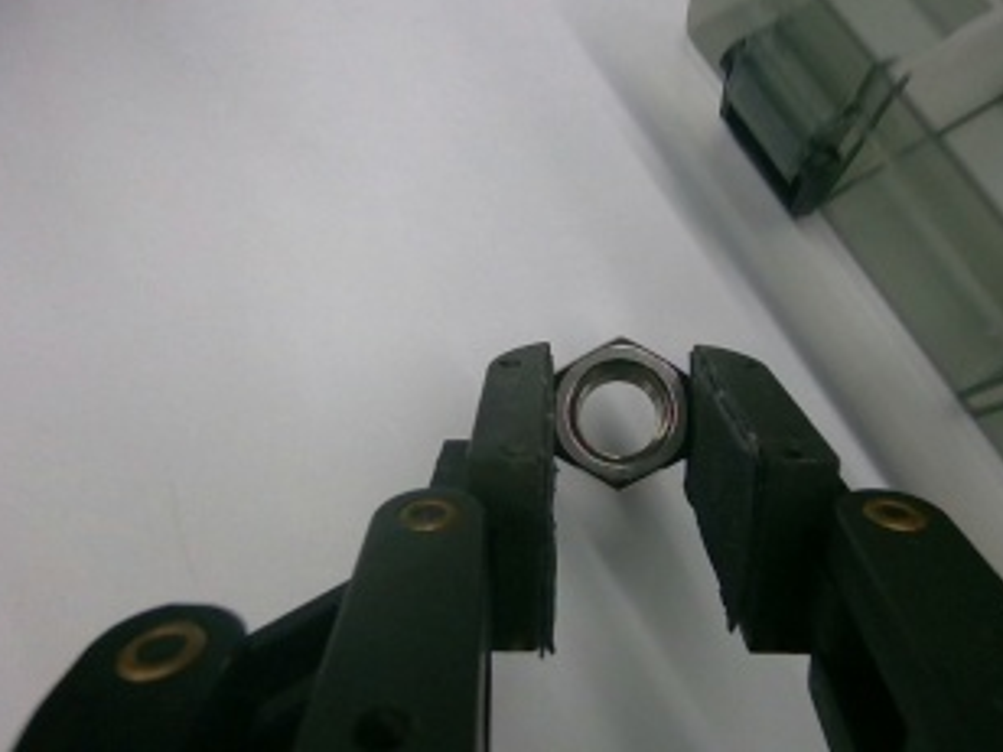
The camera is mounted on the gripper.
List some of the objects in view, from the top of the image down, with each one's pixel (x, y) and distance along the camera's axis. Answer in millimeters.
black plastic part: [802, 174]; 122 mm
black plastic part: [509, 457]; 89 mm
black plastic part: [763, 483]; 86 mm
black plastic part: [405, 665]; 60 mm
black plastic part: [128, 691]; 62 mm

